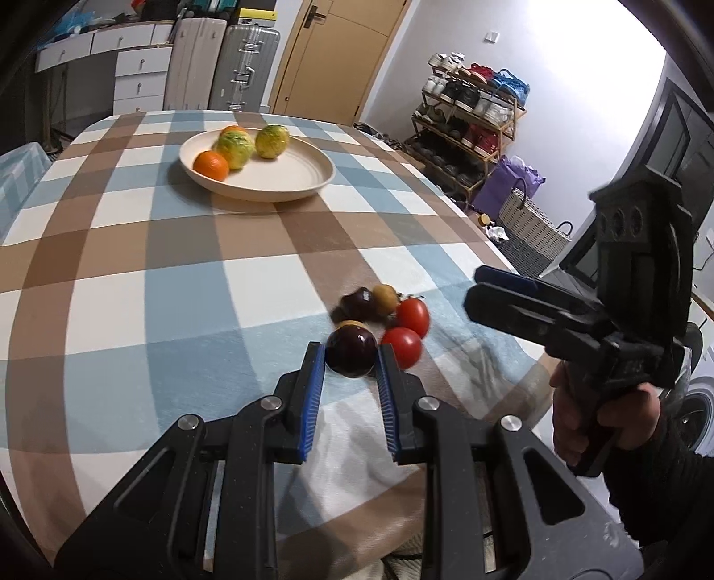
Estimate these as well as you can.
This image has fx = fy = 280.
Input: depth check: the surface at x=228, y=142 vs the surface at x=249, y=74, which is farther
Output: The surface at x=249, y=74
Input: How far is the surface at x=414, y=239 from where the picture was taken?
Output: Approx. 0.33 m
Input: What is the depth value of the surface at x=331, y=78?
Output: Approx. 2.08 m
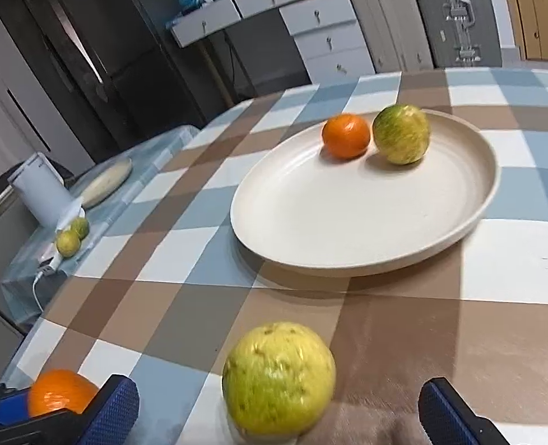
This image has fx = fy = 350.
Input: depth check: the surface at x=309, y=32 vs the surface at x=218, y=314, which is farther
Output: The surface at x=309, y=32
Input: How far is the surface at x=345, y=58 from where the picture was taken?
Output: Approx. 1.64 m
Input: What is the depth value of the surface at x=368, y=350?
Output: Approx. 0.16 m
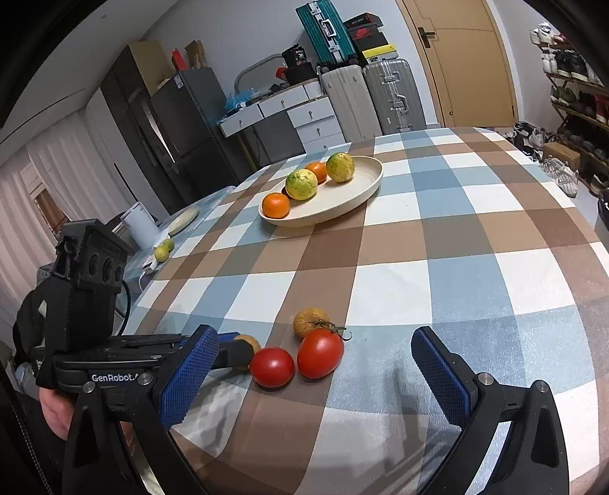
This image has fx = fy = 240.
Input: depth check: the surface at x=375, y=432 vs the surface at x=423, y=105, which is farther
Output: The surface at x=423, y=105
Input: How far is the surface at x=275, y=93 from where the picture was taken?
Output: Approx. 1.72 m
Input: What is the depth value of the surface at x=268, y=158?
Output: Approx. 2.47 m
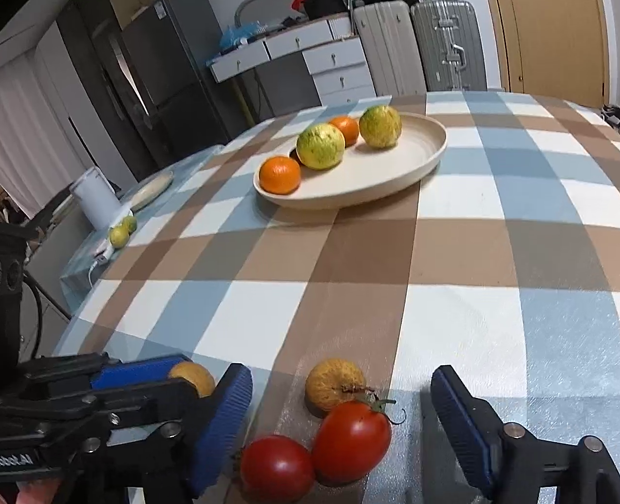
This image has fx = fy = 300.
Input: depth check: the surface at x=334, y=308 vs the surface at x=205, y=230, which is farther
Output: The surface at x=205, y=230
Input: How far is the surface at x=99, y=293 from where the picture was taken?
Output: Approx. 0.32 m
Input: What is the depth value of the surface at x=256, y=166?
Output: Approx. 0.41 m
